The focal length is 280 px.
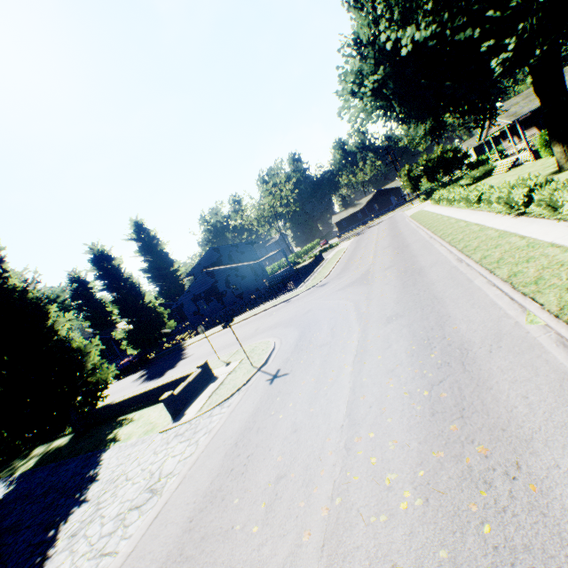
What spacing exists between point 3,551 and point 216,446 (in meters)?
7.36

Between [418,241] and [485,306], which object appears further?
[418,241]

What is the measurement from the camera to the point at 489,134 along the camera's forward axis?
3381 cm

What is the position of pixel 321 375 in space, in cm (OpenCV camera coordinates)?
(114, 279, 862)

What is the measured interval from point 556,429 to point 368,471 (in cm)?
268

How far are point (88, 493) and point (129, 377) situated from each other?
76.1 feet

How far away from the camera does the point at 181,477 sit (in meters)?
7.30

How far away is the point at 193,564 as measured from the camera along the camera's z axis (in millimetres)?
4711

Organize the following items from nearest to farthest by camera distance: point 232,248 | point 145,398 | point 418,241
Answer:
point 145,398
point 418,241
point 232,248

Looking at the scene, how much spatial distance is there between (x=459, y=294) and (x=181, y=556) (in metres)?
9.63

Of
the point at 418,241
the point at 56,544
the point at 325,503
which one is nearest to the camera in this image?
the point at 325,503

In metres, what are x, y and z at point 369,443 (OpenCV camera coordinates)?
(1.58, 2.94, 5.24)

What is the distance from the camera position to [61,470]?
12.7 meters

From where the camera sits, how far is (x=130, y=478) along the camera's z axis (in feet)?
28.1

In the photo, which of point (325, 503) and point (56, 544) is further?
point (56, 544)

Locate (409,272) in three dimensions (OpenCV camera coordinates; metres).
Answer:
(6.24, -0.55, 14.11)

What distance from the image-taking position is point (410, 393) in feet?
19.5

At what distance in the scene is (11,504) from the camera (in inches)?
468

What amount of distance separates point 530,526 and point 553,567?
38 cm

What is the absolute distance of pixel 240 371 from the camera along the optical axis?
12727 millimetres

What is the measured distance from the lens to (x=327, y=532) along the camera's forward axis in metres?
4.11

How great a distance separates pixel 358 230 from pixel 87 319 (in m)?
60.9

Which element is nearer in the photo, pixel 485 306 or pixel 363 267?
pixel 485 306
